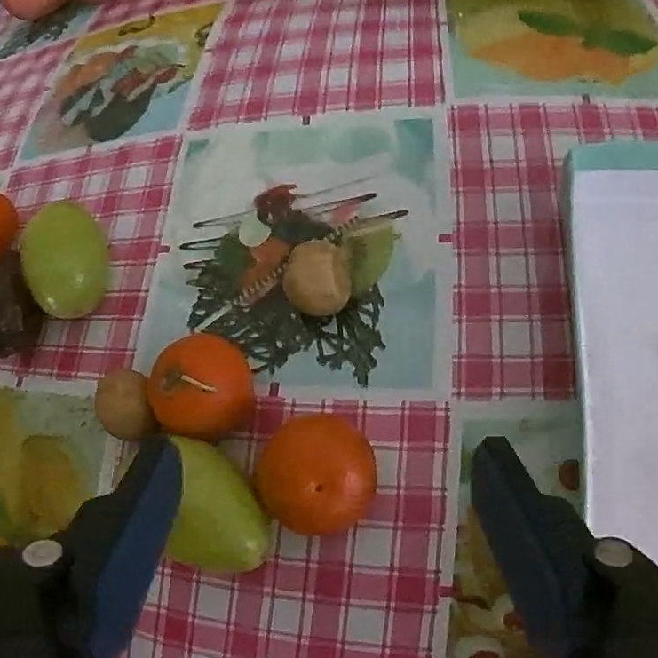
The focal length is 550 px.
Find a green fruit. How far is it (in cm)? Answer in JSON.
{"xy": [59, 246], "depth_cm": 20.1}
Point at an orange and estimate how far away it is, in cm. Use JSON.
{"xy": [316, 474], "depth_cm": 14.7}
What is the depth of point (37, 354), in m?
0.22
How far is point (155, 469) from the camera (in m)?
0.10
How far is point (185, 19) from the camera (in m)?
0.30
